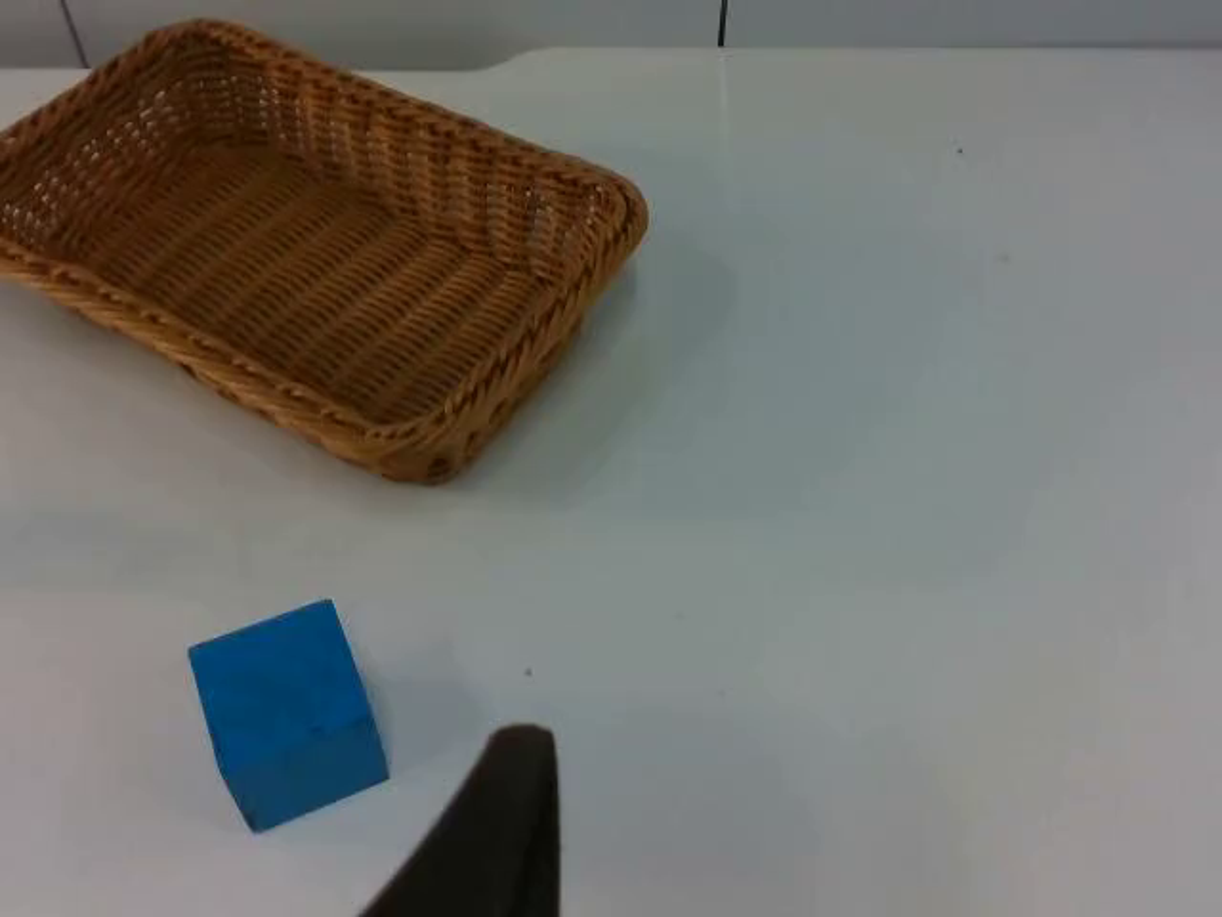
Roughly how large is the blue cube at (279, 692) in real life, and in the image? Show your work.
Actual span ≈ 6.8 cm
Edges: (254, 623), (320, 806)
Span in the image = √((320 − 254)² + (806 − 623)²) = 195 px
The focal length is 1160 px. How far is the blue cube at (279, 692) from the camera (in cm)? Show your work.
Depth = focal length × actual span / span in the image = 1160 × 6.8 / 195 = 40.5 cm
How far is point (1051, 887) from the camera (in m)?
0.397
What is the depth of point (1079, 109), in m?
0.686
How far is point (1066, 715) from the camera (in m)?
0.437
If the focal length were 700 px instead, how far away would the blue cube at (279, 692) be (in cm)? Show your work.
Depth = focal length × actual span / span in the image = 700 × 6.8 / 195 = 24.4 cm
